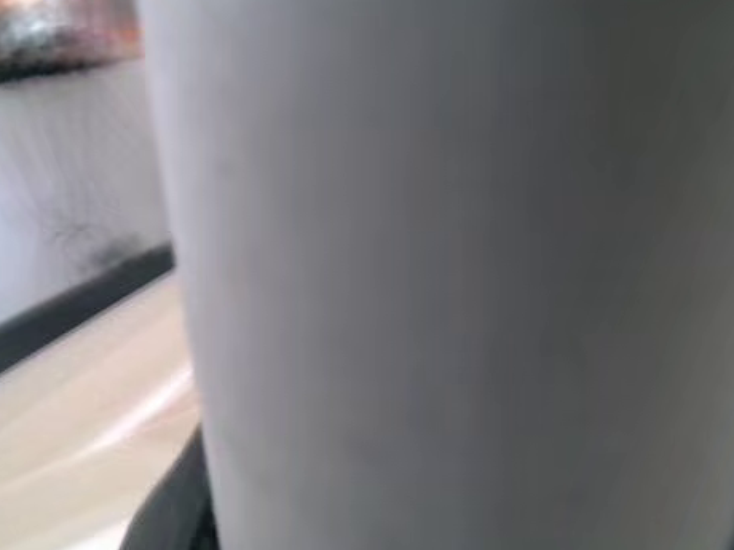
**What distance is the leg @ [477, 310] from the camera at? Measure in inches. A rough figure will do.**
Depth: 2 in.

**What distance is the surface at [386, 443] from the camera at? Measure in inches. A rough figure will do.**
Depth: 2 in.

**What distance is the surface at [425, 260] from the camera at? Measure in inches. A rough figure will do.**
Depth: 2 in.

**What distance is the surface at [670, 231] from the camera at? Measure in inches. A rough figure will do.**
Depth: 2 in.

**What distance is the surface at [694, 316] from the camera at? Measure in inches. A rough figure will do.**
Depth: 2 in.

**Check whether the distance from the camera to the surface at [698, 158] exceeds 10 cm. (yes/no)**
no

